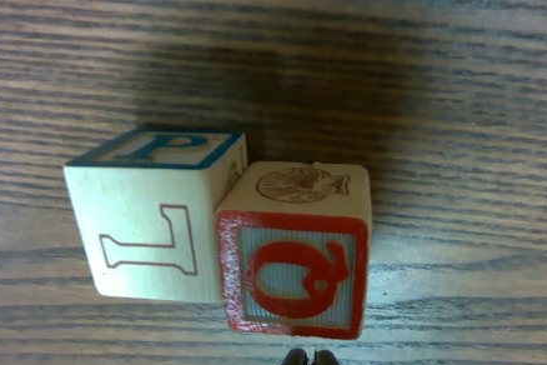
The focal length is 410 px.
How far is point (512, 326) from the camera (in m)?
0.117
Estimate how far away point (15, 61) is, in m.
0.099
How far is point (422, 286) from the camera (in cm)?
11.5
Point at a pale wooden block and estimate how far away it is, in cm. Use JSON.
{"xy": [294, 211], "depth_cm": 7.6}
